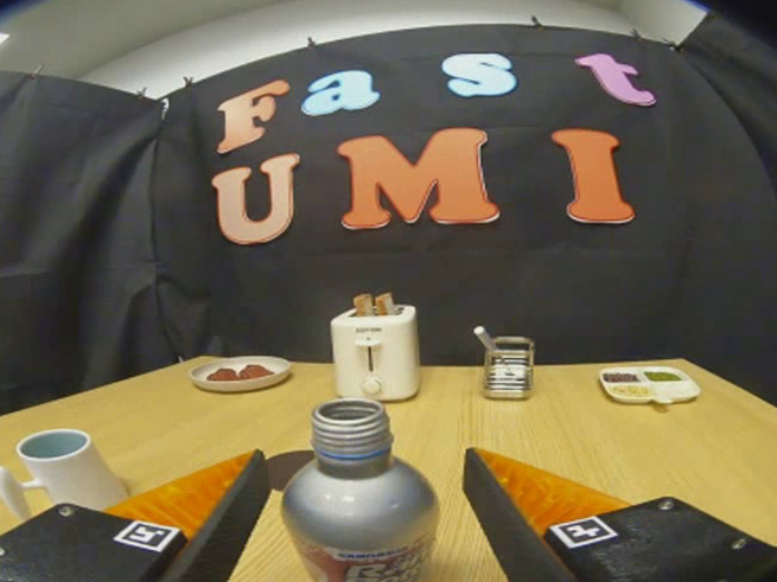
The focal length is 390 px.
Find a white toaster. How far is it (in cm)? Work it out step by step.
Position in the image: (375, 352)
Endpoints: (334, 358), (418, 351)
Apparent size = √((418 − 334)² + (358 − 351)²) = 84 px
Physical size ≈ 13.4 cm
Distance from the camera = focal length × physical size / apparent size = 390 × 13.4 / 84 = 62.2 cm
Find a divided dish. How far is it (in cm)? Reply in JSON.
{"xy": [649, 384], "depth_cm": 49.0}
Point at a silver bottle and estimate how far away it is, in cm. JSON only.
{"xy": [358, 520], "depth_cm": 14.2}
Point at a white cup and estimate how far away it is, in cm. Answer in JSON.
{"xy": [62, 468], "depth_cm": 24.3}
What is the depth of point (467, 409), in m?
0.55
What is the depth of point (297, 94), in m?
0.90
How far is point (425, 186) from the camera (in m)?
0.85
